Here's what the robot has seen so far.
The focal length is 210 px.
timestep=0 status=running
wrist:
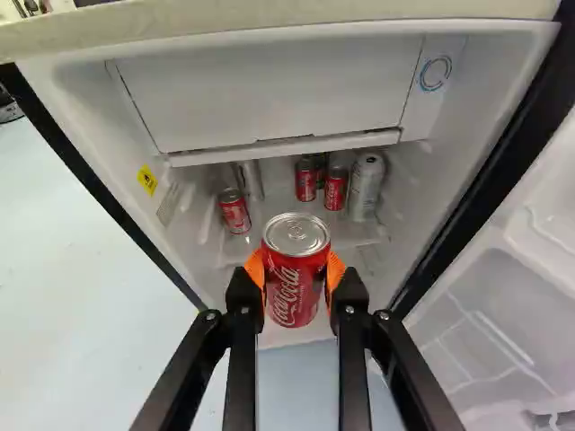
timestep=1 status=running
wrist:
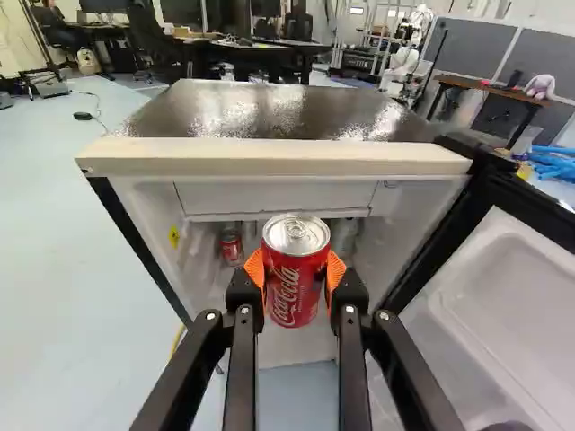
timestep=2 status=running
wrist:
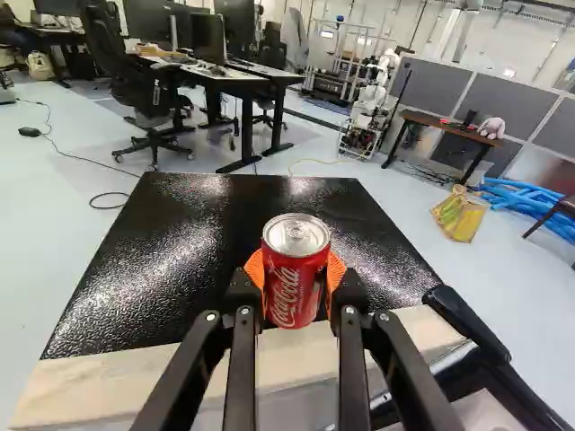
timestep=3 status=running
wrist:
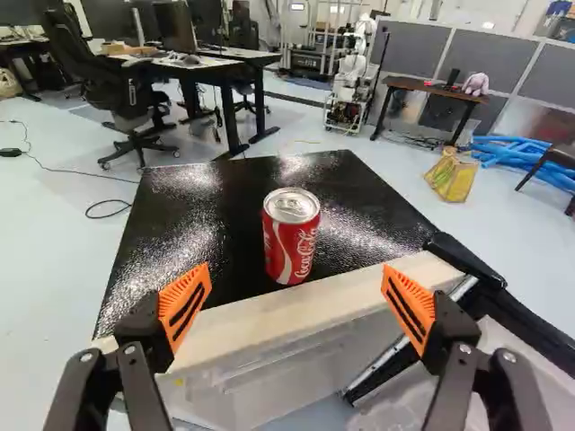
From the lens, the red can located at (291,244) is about 21 centimeters away.
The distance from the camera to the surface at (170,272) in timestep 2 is 26 centimeters.
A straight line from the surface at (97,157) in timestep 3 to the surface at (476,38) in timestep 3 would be 397 centimeters long.
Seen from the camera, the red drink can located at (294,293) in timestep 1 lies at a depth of 14 centimeters.
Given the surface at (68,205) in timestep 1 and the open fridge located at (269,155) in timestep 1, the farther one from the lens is the surface at (68,205) in timestep 1.
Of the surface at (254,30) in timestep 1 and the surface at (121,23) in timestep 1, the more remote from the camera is the surface at (121,23) in timestep 1.
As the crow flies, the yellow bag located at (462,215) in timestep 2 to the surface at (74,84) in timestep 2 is 560 centimeters.
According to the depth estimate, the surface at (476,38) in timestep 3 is 218 centimeters from the camera.
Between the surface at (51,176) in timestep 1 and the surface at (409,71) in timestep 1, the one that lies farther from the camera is the surface at (409,71) in timestep 1.
